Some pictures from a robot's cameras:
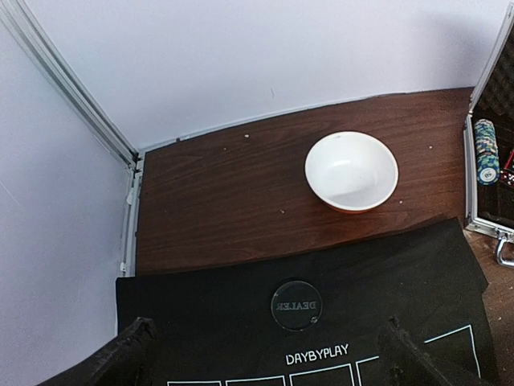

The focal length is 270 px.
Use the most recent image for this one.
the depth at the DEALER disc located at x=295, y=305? 0.300 metres
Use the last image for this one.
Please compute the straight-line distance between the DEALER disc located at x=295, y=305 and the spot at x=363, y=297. 0.081 metres
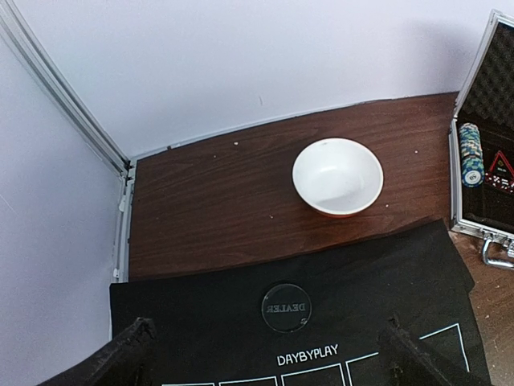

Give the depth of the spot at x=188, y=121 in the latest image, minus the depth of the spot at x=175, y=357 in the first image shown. 0.174 metres
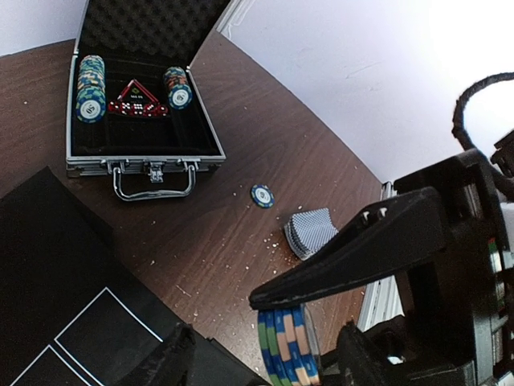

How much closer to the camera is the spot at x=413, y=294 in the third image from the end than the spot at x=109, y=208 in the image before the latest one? 0.175 metres
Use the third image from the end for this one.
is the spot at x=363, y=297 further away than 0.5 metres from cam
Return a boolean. false
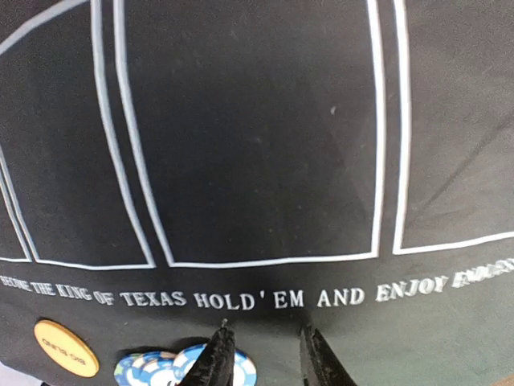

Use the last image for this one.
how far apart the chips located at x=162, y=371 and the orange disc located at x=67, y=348 0.072 metres
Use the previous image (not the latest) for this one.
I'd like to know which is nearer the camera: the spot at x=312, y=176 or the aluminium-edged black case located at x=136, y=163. the aluminium-edged black case located at x=136, y=163
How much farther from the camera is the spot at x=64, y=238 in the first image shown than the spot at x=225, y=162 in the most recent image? 0.230 metres
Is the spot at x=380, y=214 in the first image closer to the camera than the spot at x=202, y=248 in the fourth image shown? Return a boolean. false
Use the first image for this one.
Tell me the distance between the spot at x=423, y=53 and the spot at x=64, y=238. 0.646 metres
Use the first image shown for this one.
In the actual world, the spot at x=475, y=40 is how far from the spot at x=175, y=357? 0.711 metres
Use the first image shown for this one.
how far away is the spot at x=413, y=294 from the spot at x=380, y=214 0.115 metres
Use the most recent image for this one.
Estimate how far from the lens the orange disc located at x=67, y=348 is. 0.117 metres
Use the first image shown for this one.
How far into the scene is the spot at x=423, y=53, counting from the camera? 0.375 metres
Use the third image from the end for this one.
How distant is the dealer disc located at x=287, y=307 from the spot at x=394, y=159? 0.281 metres
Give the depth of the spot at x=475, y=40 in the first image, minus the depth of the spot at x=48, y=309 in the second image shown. 0.088 metres
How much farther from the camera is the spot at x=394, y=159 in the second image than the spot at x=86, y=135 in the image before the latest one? 0.120 metres
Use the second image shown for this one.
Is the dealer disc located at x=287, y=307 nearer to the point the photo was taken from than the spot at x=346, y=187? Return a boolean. true
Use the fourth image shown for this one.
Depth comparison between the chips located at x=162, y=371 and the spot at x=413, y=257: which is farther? the chips located at x=162, y=371
